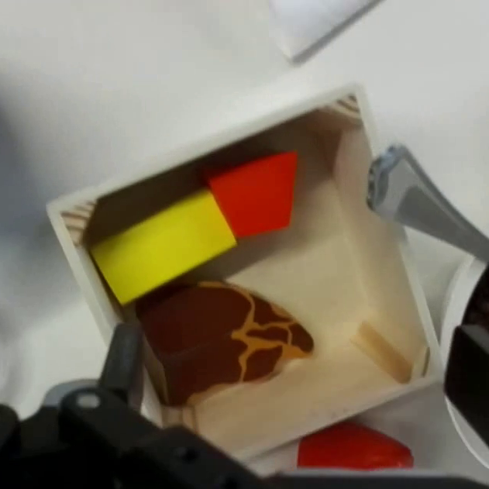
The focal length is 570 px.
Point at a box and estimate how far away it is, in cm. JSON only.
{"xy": [315, 266], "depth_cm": 29.3}
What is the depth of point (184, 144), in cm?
27.3
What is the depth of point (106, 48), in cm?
26.0
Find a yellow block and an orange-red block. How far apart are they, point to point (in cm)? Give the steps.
Yellow block: at (166, 246), depth ≈ 25.2 cm
Orange-red block: at (257, 194), depth ≈ 24.3 cm
Gap in the image plane ≈ 4.5 cm
Depth gap = 25.2 - 24.3 = 0.9 cm
Total distance = sqrt(gap in the image plane^2 + depth gap^2) = sqrt(4.5^2 + 0.9^2) = 4.6 cm
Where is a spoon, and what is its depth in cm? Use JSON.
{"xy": [449, 220], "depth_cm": 22.3}
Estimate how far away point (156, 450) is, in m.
0.092
